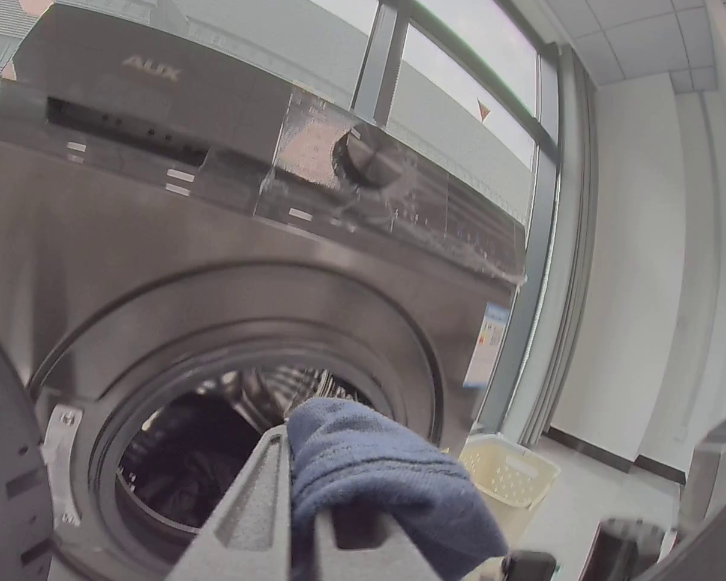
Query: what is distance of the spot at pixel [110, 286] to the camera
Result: 164 mm
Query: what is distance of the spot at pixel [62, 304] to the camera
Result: 147 mm
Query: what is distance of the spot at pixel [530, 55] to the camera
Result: 1883 mm
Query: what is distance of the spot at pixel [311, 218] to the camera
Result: 235 mm
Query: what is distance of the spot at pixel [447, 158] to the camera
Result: 1426 mm
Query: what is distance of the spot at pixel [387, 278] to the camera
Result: 291 mm
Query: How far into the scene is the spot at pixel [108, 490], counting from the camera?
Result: 179 mm
